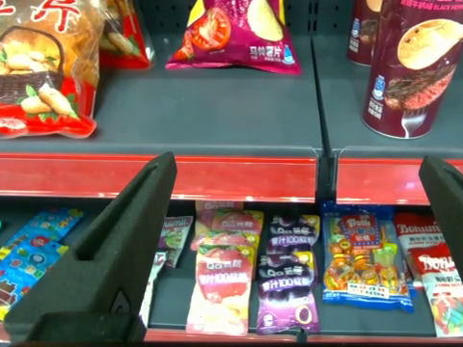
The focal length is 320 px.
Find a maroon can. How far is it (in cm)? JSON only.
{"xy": [425, 25], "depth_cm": 22.4}
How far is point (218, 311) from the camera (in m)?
0.551
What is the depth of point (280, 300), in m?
0.573
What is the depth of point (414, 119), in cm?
27.1
